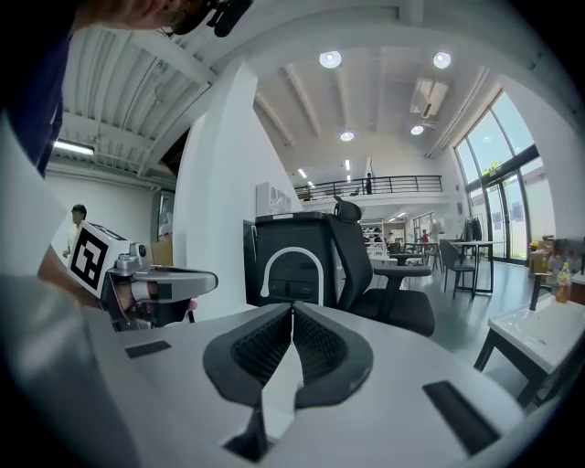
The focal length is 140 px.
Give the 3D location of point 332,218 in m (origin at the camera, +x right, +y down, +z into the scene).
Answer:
(0.226, -0.096, 0.779)

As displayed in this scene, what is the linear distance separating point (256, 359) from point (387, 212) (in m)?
6.776

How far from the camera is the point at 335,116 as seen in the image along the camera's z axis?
14.133ft

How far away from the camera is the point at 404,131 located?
153.15 inches

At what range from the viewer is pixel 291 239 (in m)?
0.838

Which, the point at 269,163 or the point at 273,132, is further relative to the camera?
the point at 273,132

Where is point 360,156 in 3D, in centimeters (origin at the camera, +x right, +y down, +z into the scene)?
(286.3, -335.7, 507.3)

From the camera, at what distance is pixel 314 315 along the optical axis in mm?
83

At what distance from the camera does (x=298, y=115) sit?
4279 mm

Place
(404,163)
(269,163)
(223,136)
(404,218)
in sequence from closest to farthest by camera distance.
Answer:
(223,136) → (269,163) → (404,163) → (404,218)

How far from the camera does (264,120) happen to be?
422.0cm

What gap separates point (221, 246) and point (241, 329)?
2.133ft

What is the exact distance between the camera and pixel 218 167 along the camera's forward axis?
1.942 feet

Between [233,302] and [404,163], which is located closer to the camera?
[233,302]

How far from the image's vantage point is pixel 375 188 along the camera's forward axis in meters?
5.130

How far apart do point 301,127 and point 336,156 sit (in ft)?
6.437

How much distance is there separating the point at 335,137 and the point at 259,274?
6.486m
